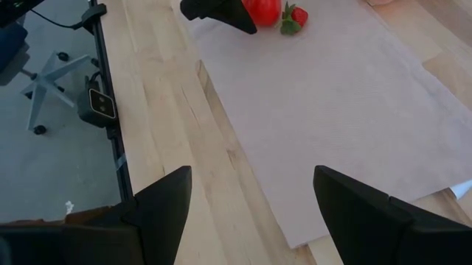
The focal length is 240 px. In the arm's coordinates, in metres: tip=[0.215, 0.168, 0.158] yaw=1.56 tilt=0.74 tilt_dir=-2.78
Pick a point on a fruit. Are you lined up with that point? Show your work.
Fruit: at (293, 15)
Where the gripper would land if it went straight down: (293, 198)
Offset right in the picture ≈ 0.021 m
Offset up in the picture ≈ 0.232 m
Picture right, in the arm's axes = (cos(yaw), sin(yaw)) = (cos(1.56), sin(1.56)) = (0.011, 1.000)
Picture up, in the arm's axes = (-sin(yaw), cos(yaw)) = (-1.000, 0.011)
Move = offset right × picture right + offset up × picture up = 0.021 × (0.011, 1.000) + 0.232 × (-1.000, 0.011) = (-0.232, 0.024) m
New position = tip + move = (0.215, 0.168) + (-0.232, 0.024) = (-0.017, 0.192) m
Length of the move = √((-0.232)² + 0.024²) = 0.233 m
Lined up (within 0.02 m)? 0.233 ≥ 0.02, so no
